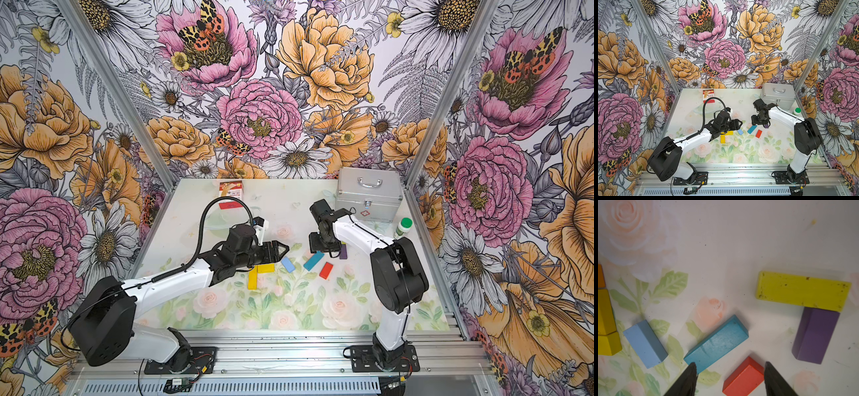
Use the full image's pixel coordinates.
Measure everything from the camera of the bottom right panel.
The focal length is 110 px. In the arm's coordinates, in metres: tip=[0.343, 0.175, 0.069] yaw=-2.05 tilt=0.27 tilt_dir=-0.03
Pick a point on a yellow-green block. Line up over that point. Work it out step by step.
Yellow-green block: at (802, 290)
Going straight down, the gripper lands at: (735, 337)
Gap right in the image: about 0.071 m
Gap up in the image: about 0.055 m
Image right, in the arm's axes = (cos(yaw), sin(yaw)) = (cos(-2.05), sin(-2.05)) = (-0.461, -0.887)
Image up, in the arm's axes = (-sin(yaw), cos(yaw)) = (0.887, -0.461)
Move = gap right * image right + gap up * image up = 0.071 * (-0.461, -0.887) + 0.055 * (0.887, -0.461) = (0.016, -0.088) m
New position = tip + move = (0.343, 0.175) + (0.016, -0.088) = (0.359, 0.087) m
Distance to move = sqrt(0.016^2 + (-0.088)^2) = 0.089 m
Lined up before the move (within 0.02 m)? 0.089 >= 0.02, so no
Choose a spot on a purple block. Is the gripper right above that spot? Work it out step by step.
Purple block: at (814, 334)
Going straight down, the gripper lands at: (735, 337)
Gap right in the image: about 0.090 m
Gap up in the image: about 0.009 m
Image right, in the arm's axes = (cos(yaw), sin(yaw)) = (cos(-2.05), sin(-2.05)) = (-0.461, -0.887)
Image up, in the arm's axes = (-sin(yaw), cos(yaw)) = (0.887, -0.461)
Move = gap right * image right + gap up * image up = 0.090 * (-0.461, -0.887) + 0.009 * (0.887, -0.461) = (-0.034, -0.084) m
New position = tip + move = (0.343, 0.175) + (-0.034, -0.084) = (0.309, 0.091) m
Distance to move = sqrt((-0.034)^2 + (-0.084)^2) = 0.091 m
Lined up (within 0.02 m)? 0.091 >= 0.02, so no
